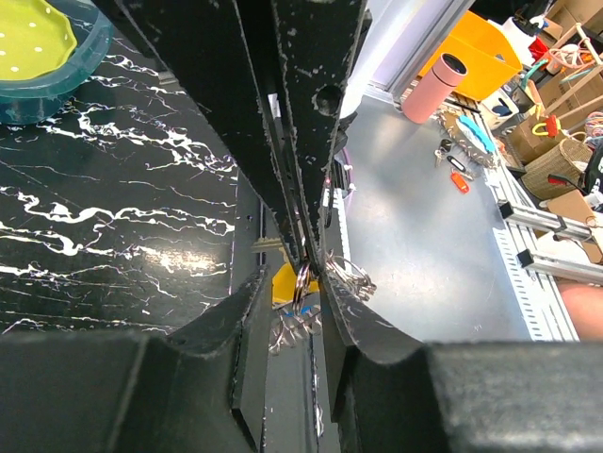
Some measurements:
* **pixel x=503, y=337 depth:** 584mm.
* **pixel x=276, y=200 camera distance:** 126mm.
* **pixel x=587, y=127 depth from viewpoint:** 2814mm.
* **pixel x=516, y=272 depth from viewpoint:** 682mm.
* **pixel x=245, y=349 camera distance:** 81mm.
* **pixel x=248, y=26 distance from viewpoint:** 88mm.
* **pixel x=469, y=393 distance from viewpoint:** 32mm.
